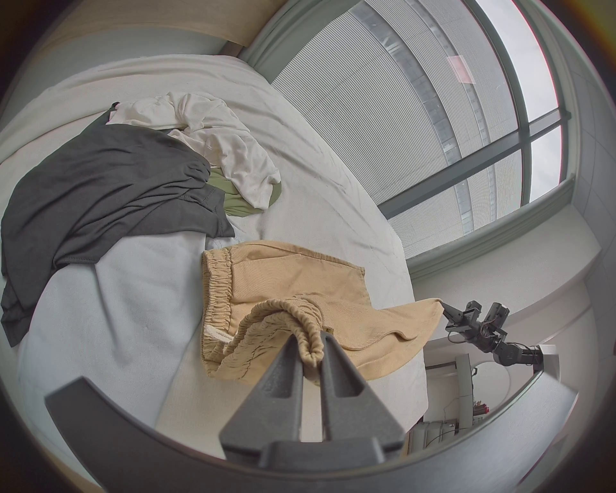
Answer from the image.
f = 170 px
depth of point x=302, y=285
I'd estimate 31.6 cm.
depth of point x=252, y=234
I'd estimate 28.5 cm.
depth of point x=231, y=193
I'd estimate 26.9 cm.
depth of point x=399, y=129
I'd estimate 91.8 cm.
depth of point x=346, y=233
I'd estimate 56.4 cm.
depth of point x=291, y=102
I'd estimate 87.0 cm.
